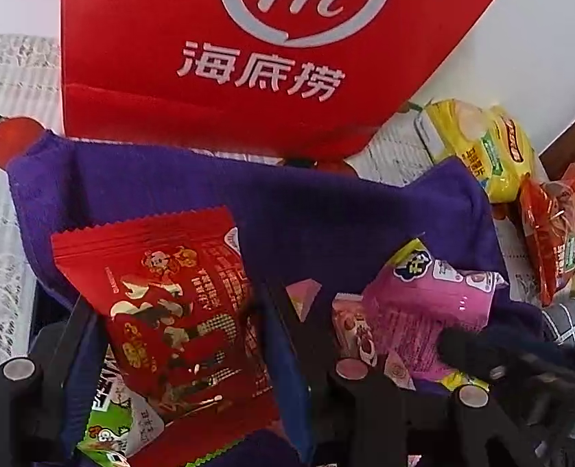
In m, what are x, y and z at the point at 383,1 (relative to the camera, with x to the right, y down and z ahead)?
(0.054, -0.111, 0.184)

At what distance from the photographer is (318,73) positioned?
0.23 m

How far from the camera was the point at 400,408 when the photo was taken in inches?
2.93

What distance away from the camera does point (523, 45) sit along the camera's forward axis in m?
0.39

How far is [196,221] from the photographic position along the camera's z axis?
0.12m

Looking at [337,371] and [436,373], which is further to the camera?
[436,373]

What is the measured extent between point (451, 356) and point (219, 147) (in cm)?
19.9

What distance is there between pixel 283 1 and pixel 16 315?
0.688 feet

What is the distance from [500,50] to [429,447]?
0.45 m

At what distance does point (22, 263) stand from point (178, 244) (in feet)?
0.47

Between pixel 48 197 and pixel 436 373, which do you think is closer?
pixel 48 197

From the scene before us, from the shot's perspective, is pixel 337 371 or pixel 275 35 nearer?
pixel 337 371

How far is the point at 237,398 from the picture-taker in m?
0.12

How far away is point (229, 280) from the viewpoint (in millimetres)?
111

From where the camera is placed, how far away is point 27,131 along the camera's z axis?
238mm

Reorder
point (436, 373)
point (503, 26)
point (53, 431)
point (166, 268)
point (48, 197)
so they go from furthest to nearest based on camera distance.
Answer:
point (503, 26), point (436, 373), point (48, 197), point (166, 268), point (53, 431)

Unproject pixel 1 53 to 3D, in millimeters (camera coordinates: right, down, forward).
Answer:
(-221, -141, 253)

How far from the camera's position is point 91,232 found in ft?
0.35

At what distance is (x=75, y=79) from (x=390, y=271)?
0.754 ft

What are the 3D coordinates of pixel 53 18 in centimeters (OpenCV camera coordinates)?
(-18.1, -17.2, 26.5)

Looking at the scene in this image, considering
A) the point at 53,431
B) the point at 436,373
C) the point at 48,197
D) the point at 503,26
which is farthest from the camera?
the point at 503,26

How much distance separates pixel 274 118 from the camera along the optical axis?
26.2 centimetres

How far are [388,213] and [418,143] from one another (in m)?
0.14
